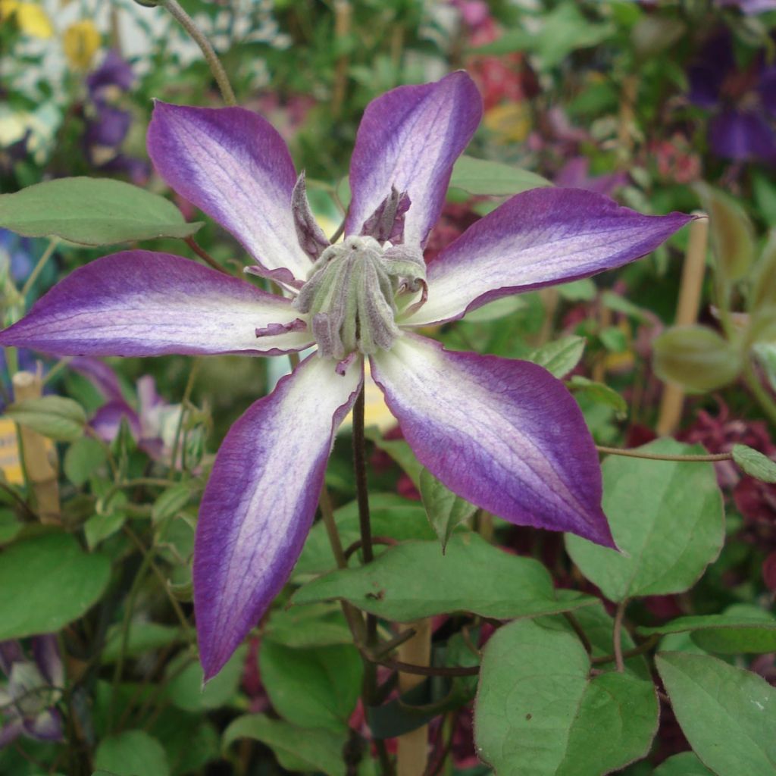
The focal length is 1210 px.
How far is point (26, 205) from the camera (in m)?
0.269
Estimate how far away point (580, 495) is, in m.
0.226
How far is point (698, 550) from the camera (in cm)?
27.9
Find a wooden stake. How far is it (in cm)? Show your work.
Pixel: (686, 317)
Edge pixels: (666, 434), (702, 213)
Size in pixels = √((702 - 666)² + (434 - 213)²) = 224 px
Physical size ≈ 8.2 cm
Depth = focal length · physical size / size in pixels = 1210 · 8.2 / 224 = 44.3 cm
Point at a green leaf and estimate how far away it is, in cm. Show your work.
Pixel: (443, 583)
Edge pixels: (301, 588), (594, 600)
Size in pixels = √((594 - 301)² + (600 - 588)²) = 293 px
Physical size ≈ 6.4 cm
Depth = focal length · physical size / size in pixels = 1210 · 6.4 / 293 = 26.4 cm
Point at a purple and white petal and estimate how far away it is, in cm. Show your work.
Pixel: (264, 502)
Edge pixels: (205, 678), (322, 359)
Size in pixels = √((322 - 205)² + (678 - 359)²) = 340 px
Physical size ≈ 6.5 cm
Depth = focal length · physical size / size in pixels = 1210 · 6.5 / 340 = 23.1 cm
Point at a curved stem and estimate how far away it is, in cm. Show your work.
Pixel: (665, 457)
Edge pixels: (595, 448), (732, 458)
Size in pixels = √((732 - 595)² + (458 - 448)²) = 137 px
Physical size ≈ 3.1 cm
Depth = focal length · physical size / size in pixels = 1210 · 3.1 / 137 = 27.4 cm
